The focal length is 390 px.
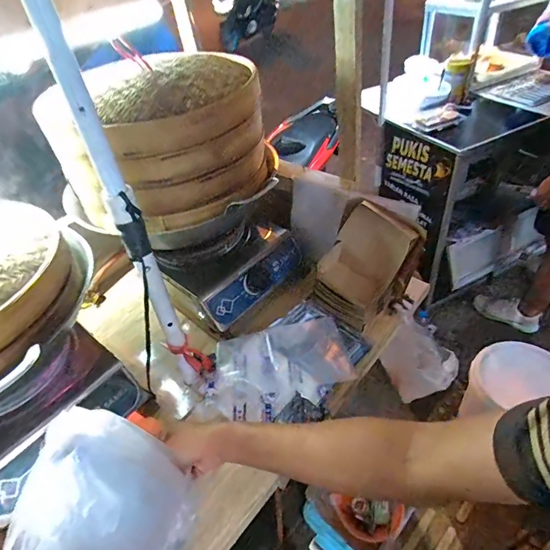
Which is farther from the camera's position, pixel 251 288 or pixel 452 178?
pixel 452 178

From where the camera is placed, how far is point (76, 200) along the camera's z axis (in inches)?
29.11

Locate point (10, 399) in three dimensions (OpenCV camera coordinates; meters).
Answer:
(-0.437, 0.207, 0.643)

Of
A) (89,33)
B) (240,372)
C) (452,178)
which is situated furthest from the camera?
(452,178)

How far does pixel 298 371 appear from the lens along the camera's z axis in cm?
70.8

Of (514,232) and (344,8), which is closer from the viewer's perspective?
(344,8)

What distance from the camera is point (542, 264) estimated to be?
65.47 inches

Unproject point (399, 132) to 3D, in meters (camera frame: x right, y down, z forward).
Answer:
(0.465, -0.534, 1.454)

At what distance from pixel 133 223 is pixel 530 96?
165.4cm

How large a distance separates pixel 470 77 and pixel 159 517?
5.985 feet

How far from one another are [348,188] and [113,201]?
498mm

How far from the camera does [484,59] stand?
1.639 meters

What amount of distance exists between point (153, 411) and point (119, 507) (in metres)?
0.337

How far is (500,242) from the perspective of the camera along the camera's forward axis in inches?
62.09

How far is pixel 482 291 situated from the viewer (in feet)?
5.615

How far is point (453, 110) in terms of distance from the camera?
4.769ft

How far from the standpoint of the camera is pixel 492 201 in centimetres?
144.5

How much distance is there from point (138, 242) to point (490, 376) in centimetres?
109.9

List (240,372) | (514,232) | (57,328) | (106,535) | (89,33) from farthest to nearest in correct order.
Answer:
(514,232), (89,33), (240,372), (57,328), (106,535)

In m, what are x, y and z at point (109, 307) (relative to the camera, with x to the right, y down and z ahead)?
(-0.405, 0.081, 0.953)

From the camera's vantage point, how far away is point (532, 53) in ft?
4.942

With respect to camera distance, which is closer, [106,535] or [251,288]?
[106,535]

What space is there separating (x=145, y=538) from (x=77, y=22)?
1035 mm
